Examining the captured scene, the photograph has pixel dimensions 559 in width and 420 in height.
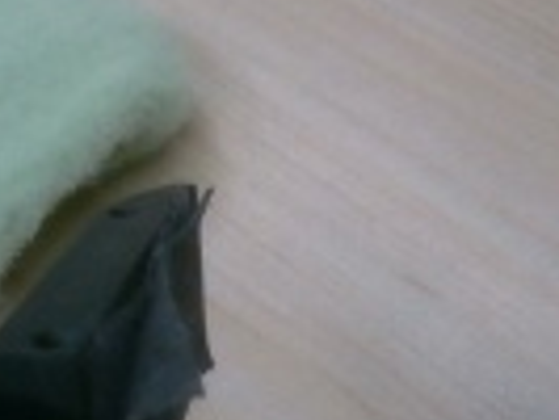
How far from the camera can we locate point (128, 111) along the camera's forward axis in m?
0.156

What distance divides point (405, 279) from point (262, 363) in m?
0.027

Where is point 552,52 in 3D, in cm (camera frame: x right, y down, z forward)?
(5.1, -2.9, 16.5)

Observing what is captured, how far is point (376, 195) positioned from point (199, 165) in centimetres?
3.4

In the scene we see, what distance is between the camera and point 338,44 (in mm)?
177

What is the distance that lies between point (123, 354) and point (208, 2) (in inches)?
4.91

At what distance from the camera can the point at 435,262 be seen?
14.9 cm

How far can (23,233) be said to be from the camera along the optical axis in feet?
0.490

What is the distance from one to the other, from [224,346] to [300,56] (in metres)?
0.060

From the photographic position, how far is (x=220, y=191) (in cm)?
16.5

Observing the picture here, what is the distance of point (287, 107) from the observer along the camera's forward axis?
17.2 centimetres

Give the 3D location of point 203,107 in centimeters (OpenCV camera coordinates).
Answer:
(-1.4, -2.0, 17.6)

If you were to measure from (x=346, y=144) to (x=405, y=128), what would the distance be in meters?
0.011

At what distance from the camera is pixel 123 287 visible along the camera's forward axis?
8.1cm

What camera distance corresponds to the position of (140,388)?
0.082 m

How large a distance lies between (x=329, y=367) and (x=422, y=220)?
0.097 ft

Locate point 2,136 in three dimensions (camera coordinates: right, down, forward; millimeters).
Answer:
(-44, -12, 151)

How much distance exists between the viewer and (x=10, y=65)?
16.0cm
